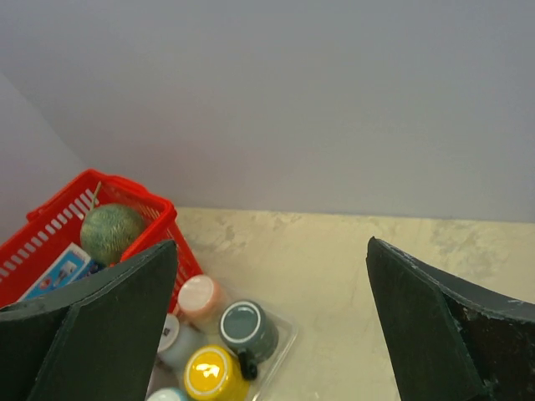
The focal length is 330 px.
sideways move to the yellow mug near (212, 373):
3.7 inches left
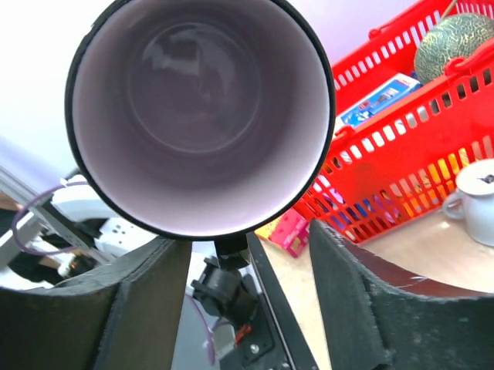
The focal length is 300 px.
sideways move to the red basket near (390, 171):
8.0 inches right
